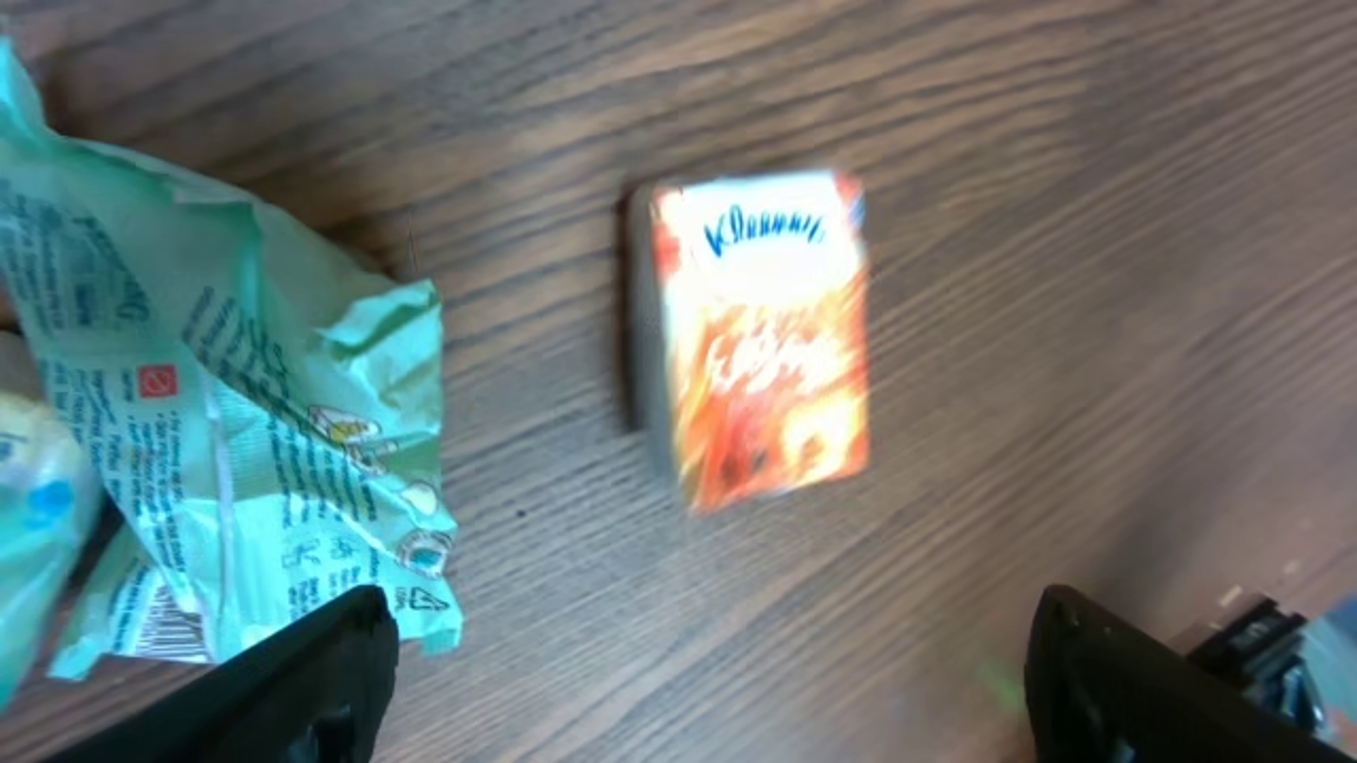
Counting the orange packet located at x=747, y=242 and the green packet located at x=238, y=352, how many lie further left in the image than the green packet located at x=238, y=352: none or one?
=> none
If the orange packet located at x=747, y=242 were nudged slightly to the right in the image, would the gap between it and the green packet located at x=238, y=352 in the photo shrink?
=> no
